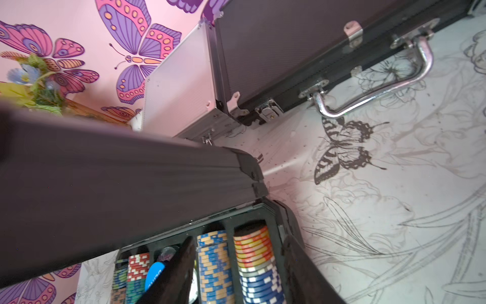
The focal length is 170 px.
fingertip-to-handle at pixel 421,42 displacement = 168 mm right / 100 mm up / 121 mm forward.
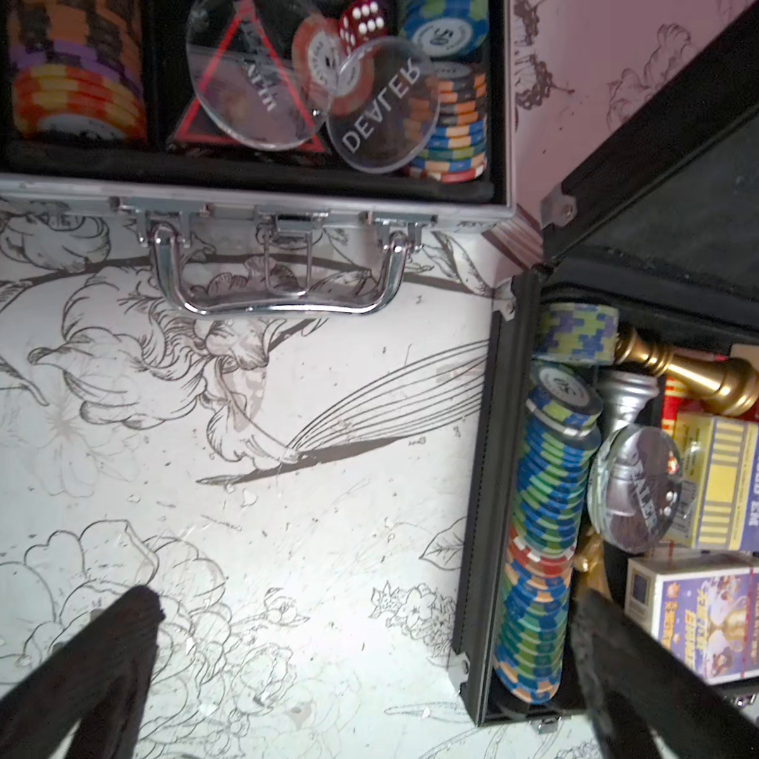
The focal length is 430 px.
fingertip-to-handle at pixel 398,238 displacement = 13 mm right / 53 mm up / 127 mm forward.
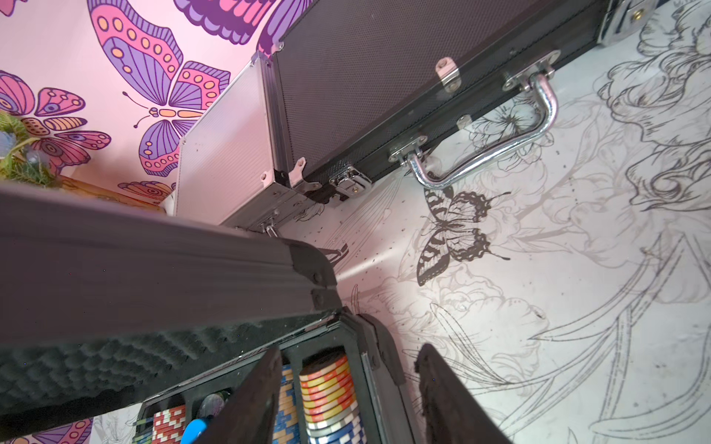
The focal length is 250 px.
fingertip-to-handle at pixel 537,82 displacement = 126 mm right / 89 mm up / 128 mm forward.
